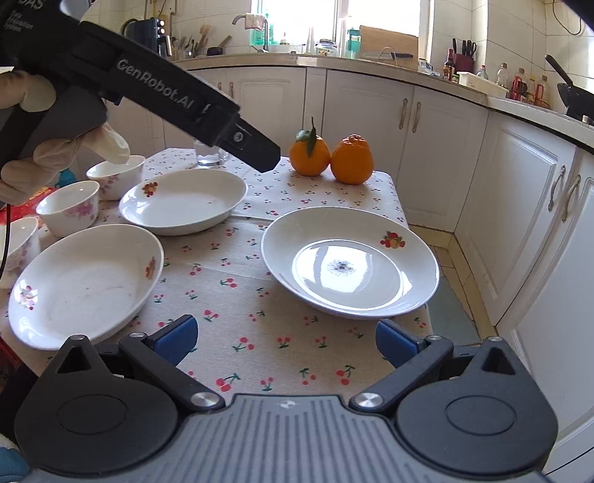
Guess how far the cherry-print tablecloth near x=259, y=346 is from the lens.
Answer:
approximately 8.1 in
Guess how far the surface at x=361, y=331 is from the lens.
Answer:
approximately 8.8 in
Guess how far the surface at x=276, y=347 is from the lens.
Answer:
approximately 8.1 in
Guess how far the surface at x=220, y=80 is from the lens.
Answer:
approximately 43.3 in
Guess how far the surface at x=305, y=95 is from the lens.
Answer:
approximately 43.0 in
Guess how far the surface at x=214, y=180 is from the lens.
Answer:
approximately 16.3 in
